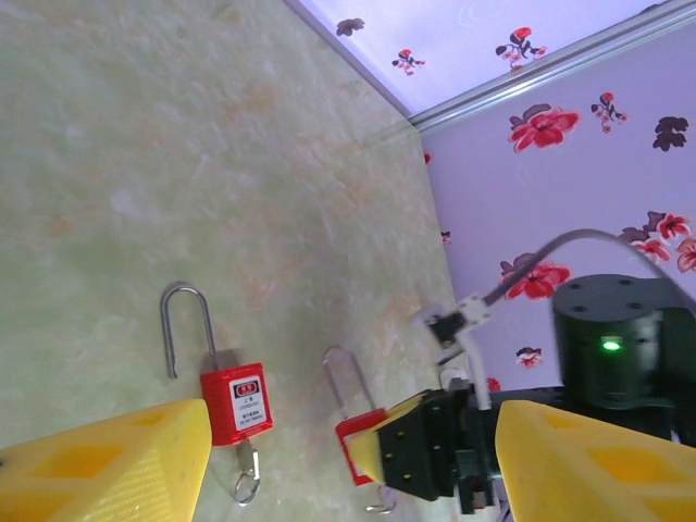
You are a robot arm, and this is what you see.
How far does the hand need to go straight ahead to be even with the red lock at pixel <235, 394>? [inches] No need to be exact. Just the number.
5
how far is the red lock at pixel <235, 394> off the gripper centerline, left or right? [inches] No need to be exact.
3 to the left
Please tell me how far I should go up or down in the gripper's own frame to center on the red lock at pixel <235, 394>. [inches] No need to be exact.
5 down
